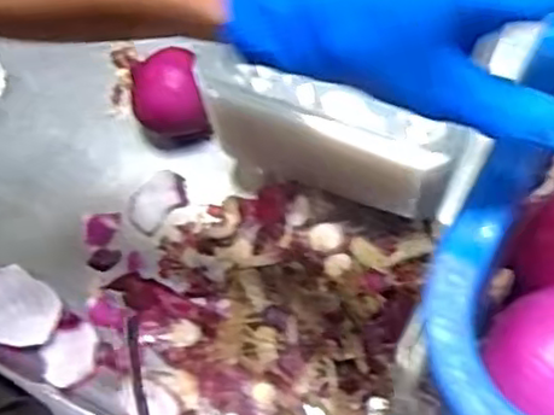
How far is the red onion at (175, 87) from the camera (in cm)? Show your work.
Edge pixels: (170, 46), (170, 138)
Actual size ≈ 7.2 cm
Size in the image = 138 - 46 = 92 px
Focal length ≈ 810 px
Depth = focal length * actual size / size in the image = 810 * 7.2 / 92 = 63.4 cm
